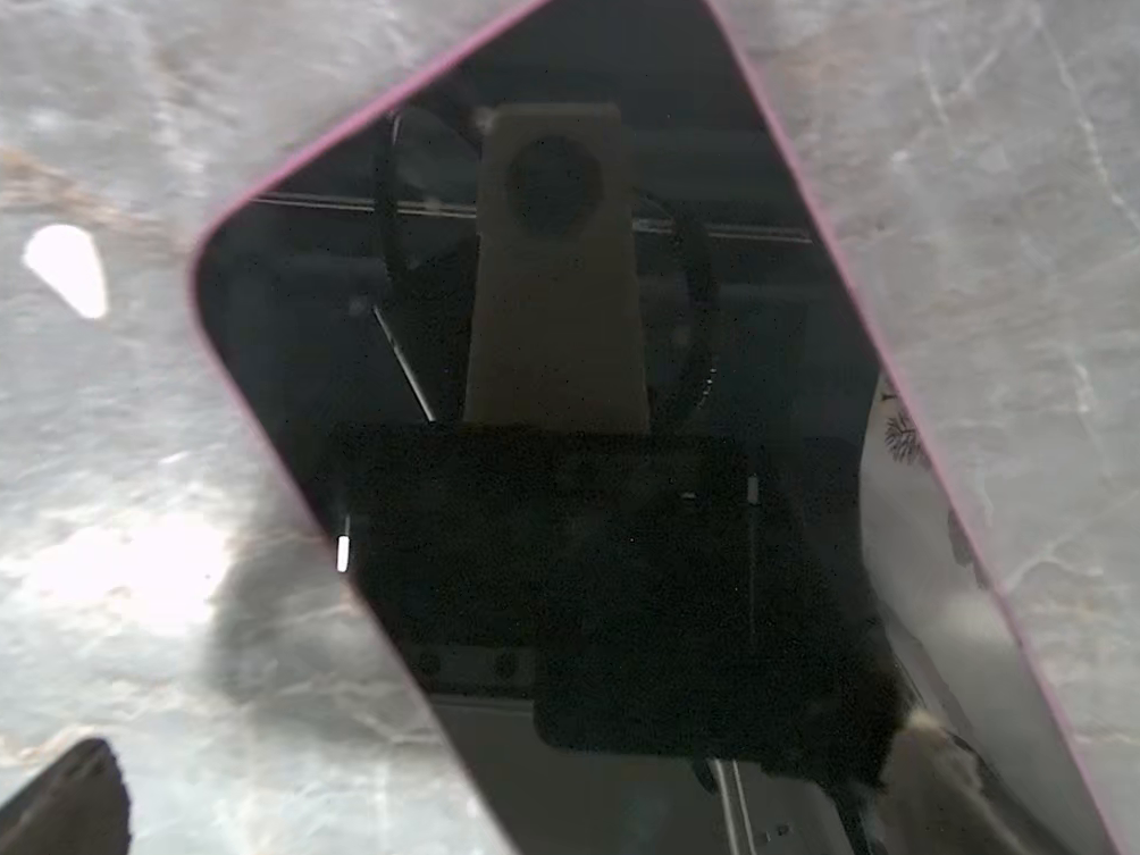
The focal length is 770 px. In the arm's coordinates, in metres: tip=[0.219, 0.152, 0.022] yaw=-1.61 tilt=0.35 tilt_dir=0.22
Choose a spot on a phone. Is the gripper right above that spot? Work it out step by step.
Phone: at (531, 323)
Where the gripper would land: (505, 711)
Offset right in the picture ≈ 0.003 m
Offset up in the picture ≈ 0.051 m
Picture right, in the arm's axes = (cos(yaw), sin(yaw)) = (cos(-1.61), sin(-1.61)) = (-0.039, -0.999)
Picture up, in the arm's axes = (-sin(yaw), cos(yaw)) = (0.999, -0.039)
Move = offset right × picture right + offset up × picture up = 0.003 × (-0.039, -0.999) + 0.051 × (0.999, -0.039) = (0.051, -0.005) m
Target = tip + move = (0.219, 0.152) + (0.051, -0.005) = (0.270, 0.147) m
Distance to move = √(0.051² + (-0.005)²) = 0.051 m
Lined up (within 0.02 m)? 0.051 ≥ 0.02, so no
